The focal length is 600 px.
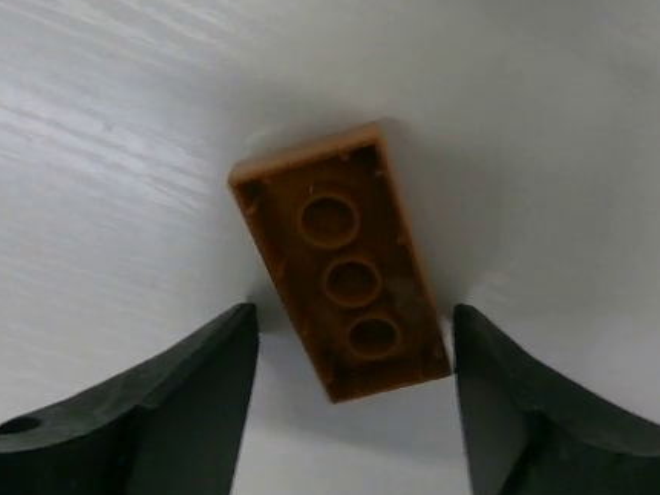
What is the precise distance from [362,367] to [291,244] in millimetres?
39

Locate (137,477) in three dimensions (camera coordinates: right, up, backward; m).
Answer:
(-0.026, -0.031, -0.084)

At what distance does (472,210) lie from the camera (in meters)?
0.133

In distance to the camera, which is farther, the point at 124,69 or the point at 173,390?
the point at 124,69

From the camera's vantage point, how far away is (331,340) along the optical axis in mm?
146

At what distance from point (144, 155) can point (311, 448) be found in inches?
3.73

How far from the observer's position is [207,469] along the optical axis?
4.59 inches

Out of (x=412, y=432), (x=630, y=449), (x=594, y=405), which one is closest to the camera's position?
(x=630, y=449)

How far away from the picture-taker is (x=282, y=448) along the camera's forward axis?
0.173 m

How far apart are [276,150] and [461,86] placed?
1.58 inches

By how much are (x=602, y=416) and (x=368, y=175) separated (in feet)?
0.214

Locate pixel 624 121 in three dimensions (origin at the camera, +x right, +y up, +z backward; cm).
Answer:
(6.2, 2.6, -12.1)

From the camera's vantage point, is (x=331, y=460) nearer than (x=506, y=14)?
No

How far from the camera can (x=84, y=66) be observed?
11.9 cm

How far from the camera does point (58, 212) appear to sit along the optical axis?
13.6 centimetres

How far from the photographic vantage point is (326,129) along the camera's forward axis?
124 mm

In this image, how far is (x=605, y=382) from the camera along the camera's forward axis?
15.8 centimetres

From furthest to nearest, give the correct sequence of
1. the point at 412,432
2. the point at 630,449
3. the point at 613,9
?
1. the point at 412,432
2. the point at 613,9
3. the point at 630,449

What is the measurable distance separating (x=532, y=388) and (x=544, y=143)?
57 millimetres

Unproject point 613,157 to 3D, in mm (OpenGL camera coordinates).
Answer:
(61, 20, -125)

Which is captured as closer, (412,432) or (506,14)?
(506,14)

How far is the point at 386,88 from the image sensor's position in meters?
0.119
